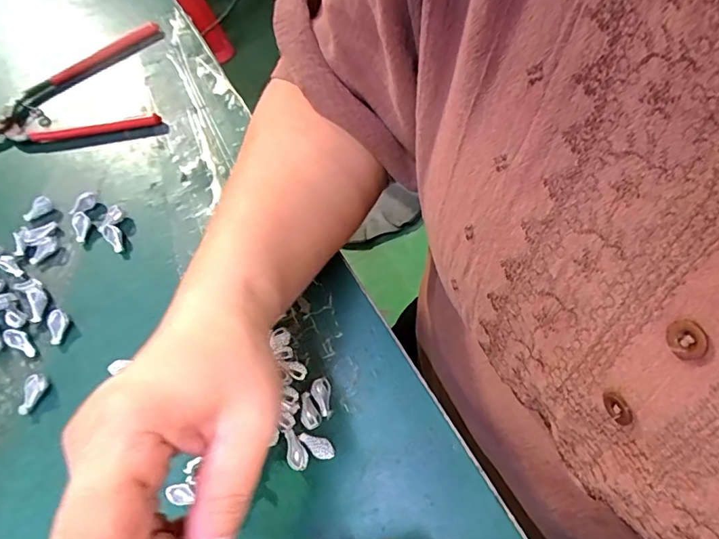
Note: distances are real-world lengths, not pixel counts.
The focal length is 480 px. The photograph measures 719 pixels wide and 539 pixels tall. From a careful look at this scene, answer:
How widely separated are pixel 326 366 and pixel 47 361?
0.174m

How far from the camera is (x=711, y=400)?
13.4 centimetres

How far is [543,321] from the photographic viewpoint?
0.611 ft

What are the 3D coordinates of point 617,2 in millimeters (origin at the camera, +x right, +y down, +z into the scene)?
(82, -84, 145)

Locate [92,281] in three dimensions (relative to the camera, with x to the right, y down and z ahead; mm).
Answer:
(-172, 9, 341)

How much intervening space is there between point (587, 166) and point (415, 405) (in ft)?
0.527

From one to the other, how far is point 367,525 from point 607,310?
0.166 m

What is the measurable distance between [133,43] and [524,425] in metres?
0.434

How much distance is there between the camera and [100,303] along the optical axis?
0.334 metres

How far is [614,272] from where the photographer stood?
159mm

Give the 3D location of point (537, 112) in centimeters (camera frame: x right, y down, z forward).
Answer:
(6.7, -5.8, 17.3)

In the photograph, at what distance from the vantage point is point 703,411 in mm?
137

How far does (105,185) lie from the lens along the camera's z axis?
373 mm

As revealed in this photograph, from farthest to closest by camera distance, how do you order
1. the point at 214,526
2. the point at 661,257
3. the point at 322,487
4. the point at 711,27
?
the point at 322,487
the point at 214,526
the point at 661,257
the point at 711,27

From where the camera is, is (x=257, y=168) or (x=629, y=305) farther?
(x=257, y=168)

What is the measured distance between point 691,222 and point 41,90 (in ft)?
1.524

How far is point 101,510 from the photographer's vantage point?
15.2cm

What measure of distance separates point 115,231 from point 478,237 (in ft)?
0.842

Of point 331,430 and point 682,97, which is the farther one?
point 331,430

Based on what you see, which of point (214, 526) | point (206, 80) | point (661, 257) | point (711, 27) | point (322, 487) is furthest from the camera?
point (206, 80)

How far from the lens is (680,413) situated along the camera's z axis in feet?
0.467

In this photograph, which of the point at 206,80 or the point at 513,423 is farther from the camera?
the point at 206,80

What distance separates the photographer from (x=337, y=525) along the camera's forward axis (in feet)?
0.808
